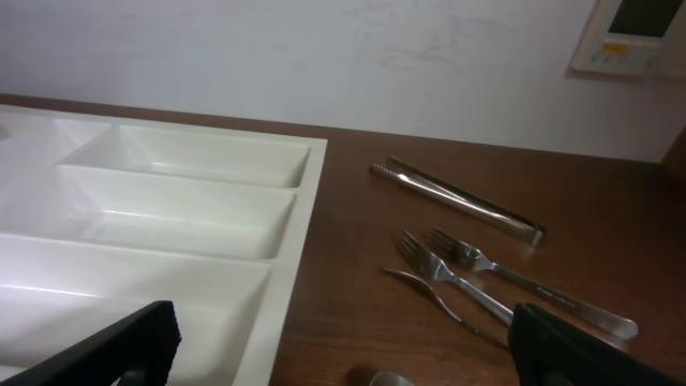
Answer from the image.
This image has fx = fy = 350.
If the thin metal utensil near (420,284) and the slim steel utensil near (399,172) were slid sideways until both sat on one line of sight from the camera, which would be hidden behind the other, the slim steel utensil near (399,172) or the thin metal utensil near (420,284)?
the slim steel utensil
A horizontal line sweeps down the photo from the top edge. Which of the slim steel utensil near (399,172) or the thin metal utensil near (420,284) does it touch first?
the slim steel utensil
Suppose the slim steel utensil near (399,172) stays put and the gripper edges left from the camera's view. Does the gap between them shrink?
no
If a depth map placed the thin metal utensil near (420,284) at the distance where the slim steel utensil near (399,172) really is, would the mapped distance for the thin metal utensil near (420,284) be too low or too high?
too high
